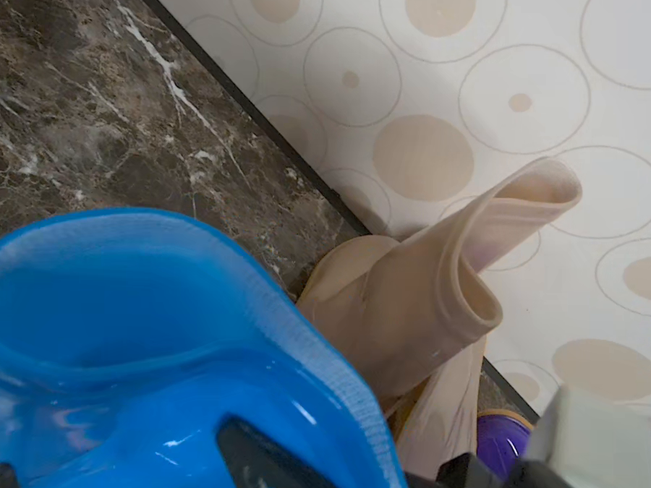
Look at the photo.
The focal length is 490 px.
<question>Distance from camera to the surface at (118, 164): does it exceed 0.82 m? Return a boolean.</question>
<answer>false</answer>
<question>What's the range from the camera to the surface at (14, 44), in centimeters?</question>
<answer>37.5</answer>
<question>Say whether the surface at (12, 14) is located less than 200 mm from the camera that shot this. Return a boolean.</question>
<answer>false</answer>
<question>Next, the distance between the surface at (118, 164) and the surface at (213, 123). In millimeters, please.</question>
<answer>117</answer>
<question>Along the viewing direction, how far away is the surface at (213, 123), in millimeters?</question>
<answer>489</answer>
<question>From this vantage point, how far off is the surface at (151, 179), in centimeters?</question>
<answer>42.6</answer>
